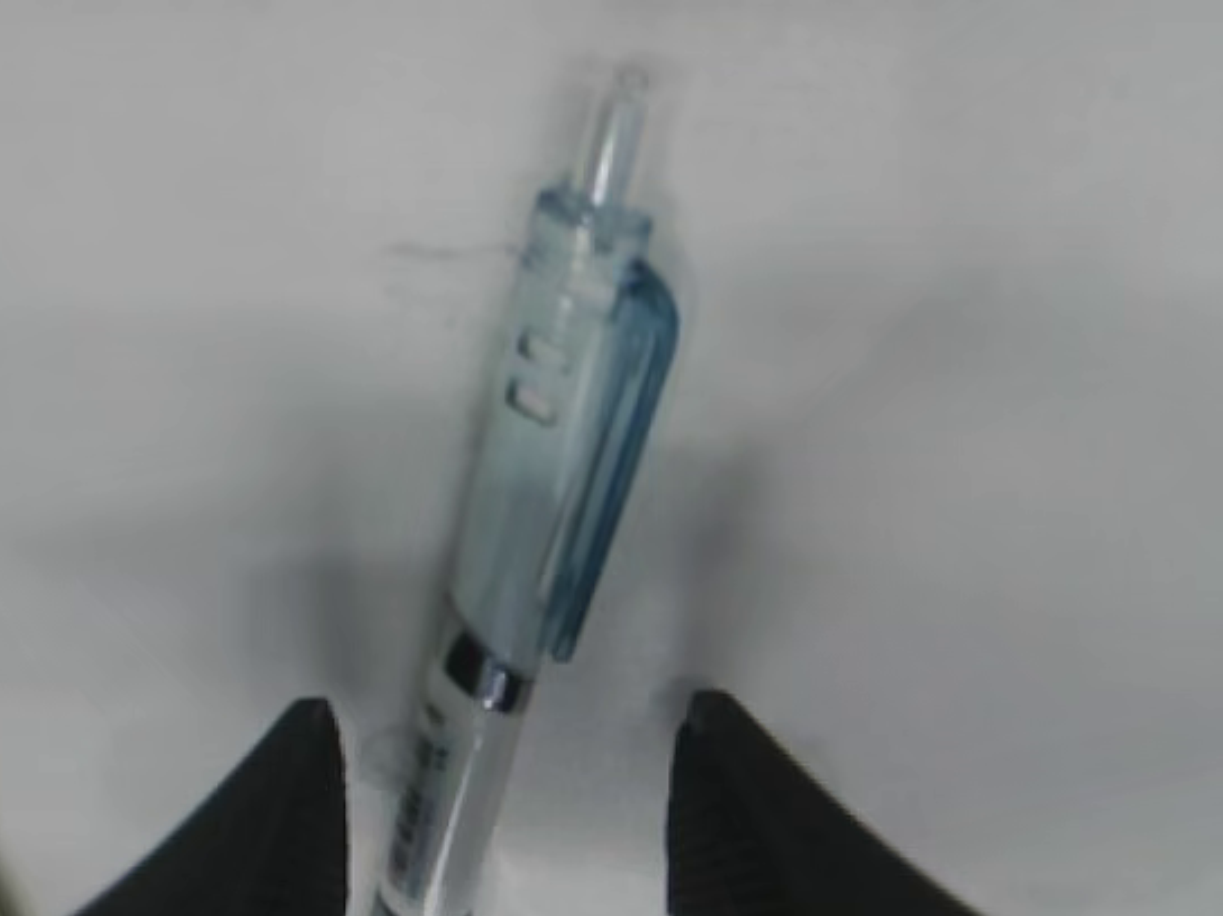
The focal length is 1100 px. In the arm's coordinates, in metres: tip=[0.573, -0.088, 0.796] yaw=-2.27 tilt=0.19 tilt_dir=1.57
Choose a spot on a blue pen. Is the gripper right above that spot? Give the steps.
Blue pen: at (528, 542)
Spot straight below the gripper: (499, 727)
Gap right in the image ≈ 0.003 m
Gap up in the image ≈ 0.025 m
Image right, in the arm's axes = (cos(yaw), sin(yaw)) = (cos(-2.27), sin(-2.27)) = (-0.644, -0.765)
Image up, in the arm's axes = (-sin(yaw), cos(yaw)) = (0.765, -0.644)
Move = gap right · image right + gap up · image up = 0.003 · (-0.644, -0.765) + 0.025 · (0.765, -0.644) = (0.017, -0.018) m
Goal = tip + move = (0.573, -0.088) + (0.017, -0.018) = (0.590, -0.106) m
Distance to move = √(0.017² + (-0.018)²) = 0.025 m
Lined up (within 0.02 m)? 0.025 ≥ 0.02, so no
